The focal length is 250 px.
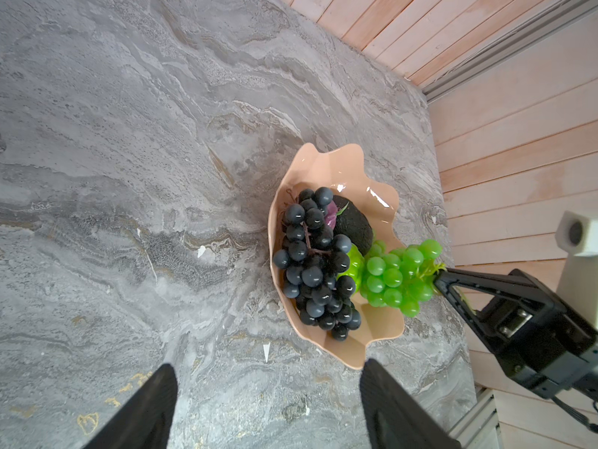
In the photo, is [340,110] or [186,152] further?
[340,110]

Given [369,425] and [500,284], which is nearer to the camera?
[369,425]

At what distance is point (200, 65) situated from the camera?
293mm

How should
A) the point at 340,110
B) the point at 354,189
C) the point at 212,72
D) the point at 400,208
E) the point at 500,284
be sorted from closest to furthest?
the point at 500,284
the point at 212,72
the point at 354,189
the point at 340,110
the point at 400,208

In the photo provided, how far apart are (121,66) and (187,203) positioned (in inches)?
5.58

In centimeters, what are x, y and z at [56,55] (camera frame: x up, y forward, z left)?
(14.1, 20.1, 21.5)

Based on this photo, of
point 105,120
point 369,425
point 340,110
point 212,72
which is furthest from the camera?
point 340,110

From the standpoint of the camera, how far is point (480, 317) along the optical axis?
0.276 m

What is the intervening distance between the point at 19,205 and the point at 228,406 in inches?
9.82

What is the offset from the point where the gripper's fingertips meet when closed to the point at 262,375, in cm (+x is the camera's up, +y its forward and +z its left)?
(-10.6, 18.5, 2.9)

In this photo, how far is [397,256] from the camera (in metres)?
0.298

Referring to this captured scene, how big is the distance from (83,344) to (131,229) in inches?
3.74

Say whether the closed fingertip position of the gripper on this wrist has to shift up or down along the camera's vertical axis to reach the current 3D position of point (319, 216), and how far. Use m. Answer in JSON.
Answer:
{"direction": "up", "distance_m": 0.060}

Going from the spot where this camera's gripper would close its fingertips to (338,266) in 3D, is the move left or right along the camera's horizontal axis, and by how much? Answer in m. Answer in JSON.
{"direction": "right", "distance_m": 0.047}

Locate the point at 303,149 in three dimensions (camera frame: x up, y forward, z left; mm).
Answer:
(77, 281, -3)

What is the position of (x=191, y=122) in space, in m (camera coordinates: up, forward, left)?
(0.107, 0.273, 0.122)

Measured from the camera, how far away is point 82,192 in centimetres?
19.7

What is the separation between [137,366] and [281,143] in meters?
0.293

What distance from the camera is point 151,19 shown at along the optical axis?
0.866 feet

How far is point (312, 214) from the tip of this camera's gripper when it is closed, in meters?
0.167

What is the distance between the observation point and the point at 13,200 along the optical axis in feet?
0.549

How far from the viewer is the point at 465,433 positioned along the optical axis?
1.786 ft

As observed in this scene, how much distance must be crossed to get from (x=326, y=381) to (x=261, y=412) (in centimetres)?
10.0

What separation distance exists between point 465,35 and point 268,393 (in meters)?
0.762

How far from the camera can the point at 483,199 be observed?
2.248 ft

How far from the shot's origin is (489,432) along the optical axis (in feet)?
2.016
